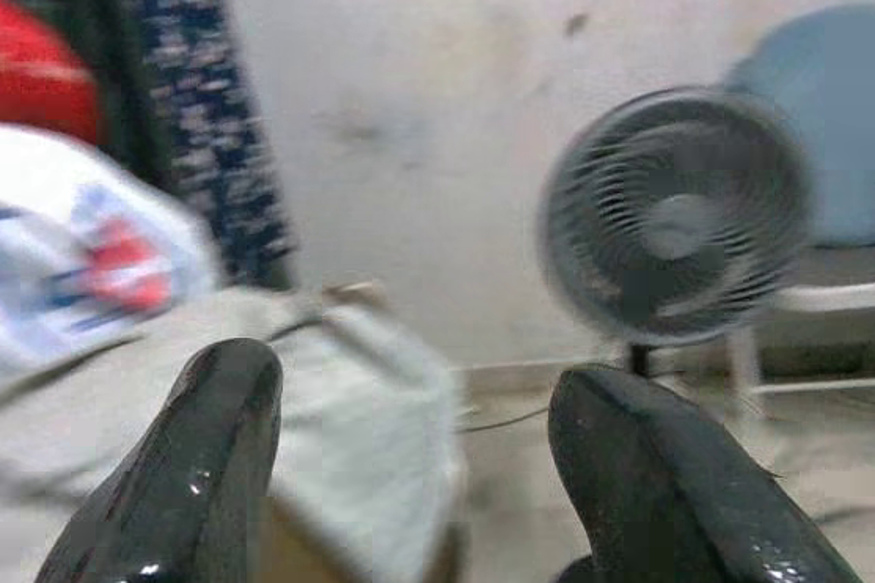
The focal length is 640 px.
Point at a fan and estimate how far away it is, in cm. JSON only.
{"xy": [674, 227], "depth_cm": 64.2}
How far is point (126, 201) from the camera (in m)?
0.49
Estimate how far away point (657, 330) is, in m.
0.69
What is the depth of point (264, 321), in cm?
39.1
